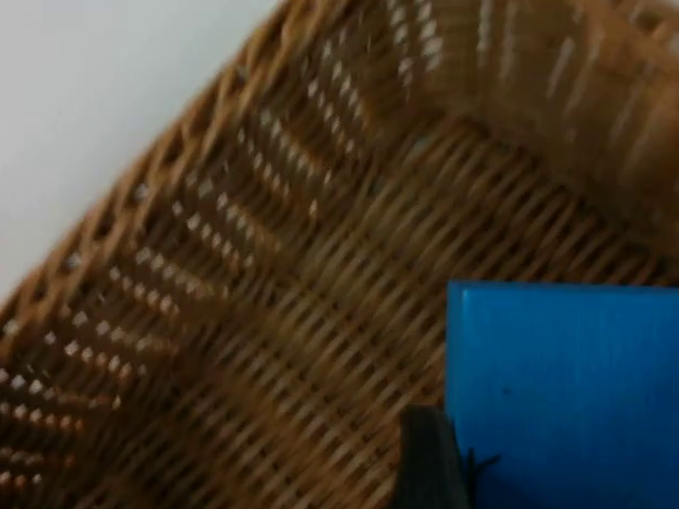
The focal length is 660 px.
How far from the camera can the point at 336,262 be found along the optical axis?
0.695ft

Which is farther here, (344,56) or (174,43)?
(174,43)

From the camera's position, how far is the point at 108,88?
0.257 meters

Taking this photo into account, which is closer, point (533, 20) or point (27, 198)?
point (533, 20)

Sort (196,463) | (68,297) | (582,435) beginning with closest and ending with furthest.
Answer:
(582,435) → (68,297) → (196,463)

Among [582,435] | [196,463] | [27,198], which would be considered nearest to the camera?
[582,435]

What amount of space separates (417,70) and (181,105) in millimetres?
94

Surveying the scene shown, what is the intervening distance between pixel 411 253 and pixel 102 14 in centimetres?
15.8

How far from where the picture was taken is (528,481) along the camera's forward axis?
3.84 inches

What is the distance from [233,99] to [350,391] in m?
0.092

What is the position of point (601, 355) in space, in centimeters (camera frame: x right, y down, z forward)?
(3.9, 1.5, 9.9)

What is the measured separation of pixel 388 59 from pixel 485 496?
13.6 cm

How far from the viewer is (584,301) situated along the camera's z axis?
0.332ft

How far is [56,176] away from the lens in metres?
0.252

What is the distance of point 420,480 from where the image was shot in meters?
0.087

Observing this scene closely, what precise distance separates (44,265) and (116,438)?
0.222 ft

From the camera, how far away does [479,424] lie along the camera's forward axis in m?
0.099

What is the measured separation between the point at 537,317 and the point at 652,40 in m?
0.094

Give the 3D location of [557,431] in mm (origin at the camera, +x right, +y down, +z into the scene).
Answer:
(32, 26, 97)

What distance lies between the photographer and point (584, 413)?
9.7 centimetres

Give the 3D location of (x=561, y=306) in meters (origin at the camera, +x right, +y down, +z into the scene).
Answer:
(0.034, 0.008, 0.101)

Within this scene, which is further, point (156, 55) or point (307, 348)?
point (156, 55)

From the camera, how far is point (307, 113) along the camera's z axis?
189mm
